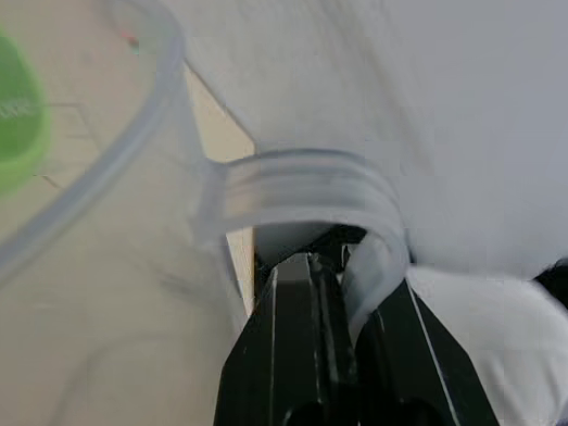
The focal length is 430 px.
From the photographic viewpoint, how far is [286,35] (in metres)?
0.687

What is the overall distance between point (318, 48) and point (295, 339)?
2.335 ft

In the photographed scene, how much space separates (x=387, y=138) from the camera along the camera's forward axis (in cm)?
85.1

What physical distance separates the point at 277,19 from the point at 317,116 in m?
0.200

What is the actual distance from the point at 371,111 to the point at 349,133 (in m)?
0.060

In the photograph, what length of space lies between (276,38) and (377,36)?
0.162 meters

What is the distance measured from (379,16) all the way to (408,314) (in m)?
0.653

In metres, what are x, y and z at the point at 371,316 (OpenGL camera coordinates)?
(0.014, -0.016, -0.066)

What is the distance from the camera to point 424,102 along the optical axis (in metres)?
0.735

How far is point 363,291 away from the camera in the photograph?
70mm

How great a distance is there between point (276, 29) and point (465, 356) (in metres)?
0.689

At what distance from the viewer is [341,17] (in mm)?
673

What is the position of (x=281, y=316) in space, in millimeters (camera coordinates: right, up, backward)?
(0, -16, -65)

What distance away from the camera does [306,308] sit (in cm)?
6.7

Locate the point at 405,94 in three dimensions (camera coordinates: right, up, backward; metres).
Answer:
(0.216, 0.211, -0.755)

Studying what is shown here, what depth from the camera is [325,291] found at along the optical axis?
71 mm

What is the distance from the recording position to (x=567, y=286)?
2.723ft

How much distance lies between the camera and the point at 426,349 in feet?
0.200
